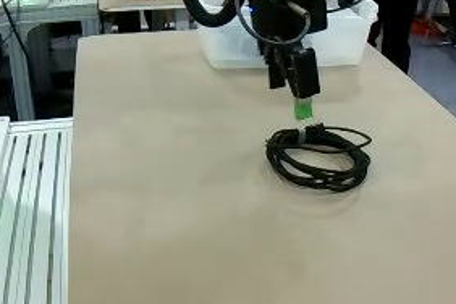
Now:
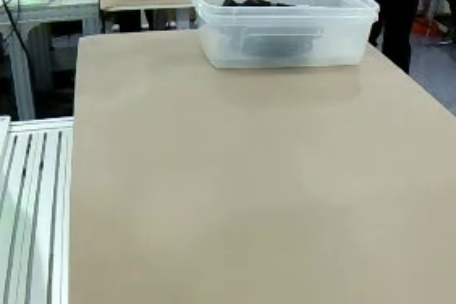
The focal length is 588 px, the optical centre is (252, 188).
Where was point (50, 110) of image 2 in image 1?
[50, 111]
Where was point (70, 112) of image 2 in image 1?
[69, 113]
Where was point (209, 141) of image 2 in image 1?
[208, 141]
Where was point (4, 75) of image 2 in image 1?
[3, 76]
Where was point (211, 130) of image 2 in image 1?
[210, 130]
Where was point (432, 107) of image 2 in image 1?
[431, 107]
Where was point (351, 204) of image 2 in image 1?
[350, 204]
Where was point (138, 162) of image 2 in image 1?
[137, 162]
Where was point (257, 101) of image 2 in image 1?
[256, 101]
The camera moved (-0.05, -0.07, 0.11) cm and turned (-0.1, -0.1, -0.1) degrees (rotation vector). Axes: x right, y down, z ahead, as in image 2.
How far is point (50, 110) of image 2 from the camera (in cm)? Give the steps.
In image 1: (50, 111)
Lens distortion: too large to triangulate
Estimated depth ≈ 245.5 cm
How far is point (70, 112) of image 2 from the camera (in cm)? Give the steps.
In image 1: (69, 113)
Lens distortion: too large to triangulate
Estimated depth ≈ 247.3 cm
